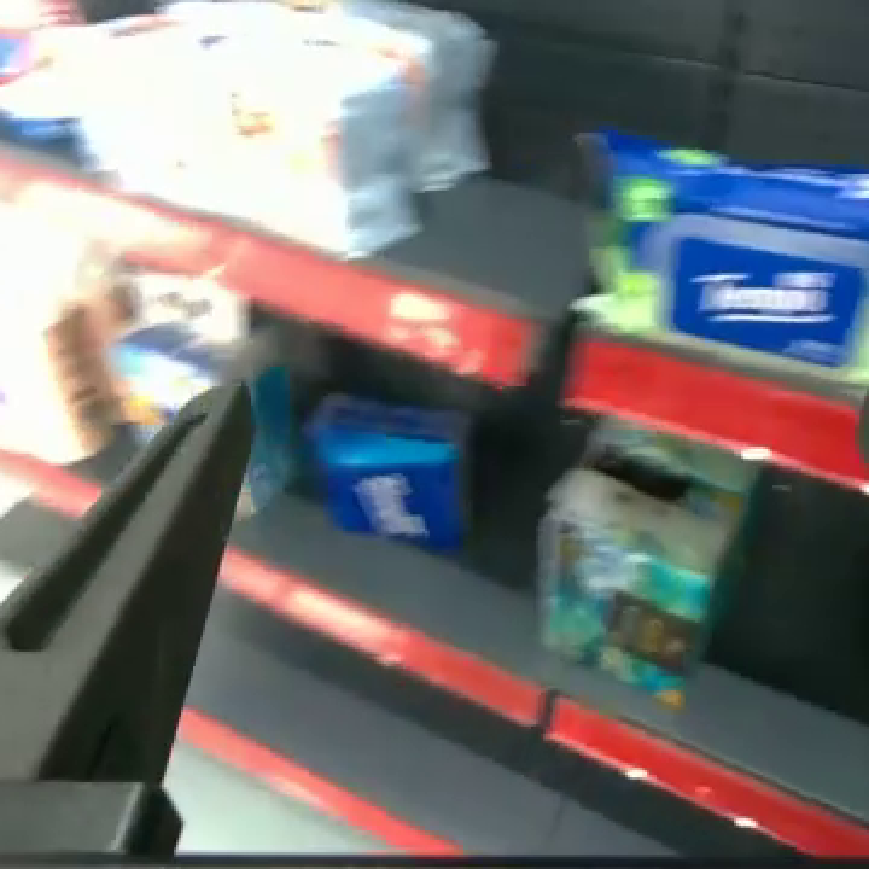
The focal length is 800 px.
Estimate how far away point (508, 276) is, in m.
0.497
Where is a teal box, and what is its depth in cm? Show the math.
Position in the image: (638, 534)
Edges: (541, 547), (716, 602)
Size in the image = sqrt((716 - 541)^2 + (602 - 547)^2) = 183 px
True size: about 14.9 cm
Depth = focal length * true size / size in the image = 800 * 14.9 / 183 = 65.1 cm
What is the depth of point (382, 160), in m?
0.496
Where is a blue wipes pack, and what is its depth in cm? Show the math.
Position in the image: (805, 264)
Edges: (793, 362), (817, 168)
Size in the image = sqrt((817 - 793)^2 + (362 - 168)^2) = 195 px
True size: about 9.4 cm
Depth = focal length * true size / size in the image = 800 * 9.4 / 195 = 38.6 cm
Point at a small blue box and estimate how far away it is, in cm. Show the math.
Position in the image: (387, 447)
Edges: (319, 461), (462, 484)
Size in the image = sqrt((462 - 319)^2 + (484 - 461)^2) = 145 px
True size: about 15.7 cm
Depth = focal length * true size / size in the image = 800 * 15.7 / 145 = 86.6 cm
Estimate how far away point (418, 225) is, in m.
0.550
